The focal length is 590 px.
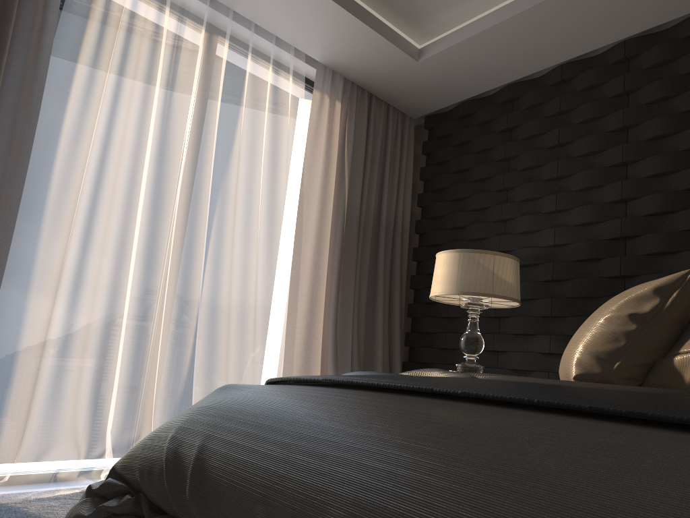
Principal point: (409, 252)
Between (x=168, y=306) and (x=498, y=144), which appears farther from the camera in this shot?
(x=498, y=144)

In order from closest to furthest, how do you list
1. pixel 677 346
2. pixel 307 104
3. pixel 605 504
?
pixel 605 504
pixel 677 346
pixel 307 104

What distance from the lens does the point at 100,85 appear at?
270cm

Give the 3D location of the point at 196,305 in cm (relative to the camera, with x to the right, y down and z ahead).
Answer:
(-108, 27, 300)

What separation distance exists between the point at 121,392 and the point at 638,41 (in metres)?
3.15

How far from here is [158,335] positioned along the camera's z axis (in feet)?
9.30

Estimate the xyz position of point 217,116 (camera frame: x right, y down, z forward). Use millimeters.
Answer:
(-1027, -731, 3171)

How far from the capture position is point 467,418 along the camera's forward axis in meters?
0.88

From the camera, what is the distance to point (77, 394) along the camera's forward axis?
2.60m

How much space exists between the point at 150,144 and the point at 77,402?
1.23 metres

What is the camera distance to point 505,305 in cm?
316

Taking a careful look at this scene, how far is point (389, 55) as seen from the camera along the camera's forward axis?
3610 mm

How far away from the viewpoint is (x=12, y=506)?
225 cm

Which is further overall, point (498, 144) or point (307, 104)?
point (307, 104)

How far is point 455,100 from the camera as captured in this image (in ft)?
13.5

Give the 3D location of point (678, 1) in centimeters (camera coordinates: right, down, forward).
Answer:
(130, -122, 287)

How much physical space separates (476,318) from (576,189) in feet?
3.09

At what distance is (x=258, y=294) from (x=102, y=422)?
1.05m

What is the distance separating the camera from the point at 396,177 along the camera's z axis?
4.26m

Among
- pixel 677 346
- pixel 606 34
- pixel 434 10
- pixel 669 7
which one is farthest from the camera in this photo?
pixel 434 10

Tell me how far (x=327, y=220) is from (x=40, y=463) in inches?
75.8

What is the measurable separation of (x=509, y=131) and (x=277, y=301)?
5.86 feet

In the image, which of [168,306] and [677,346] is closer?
[677,346]
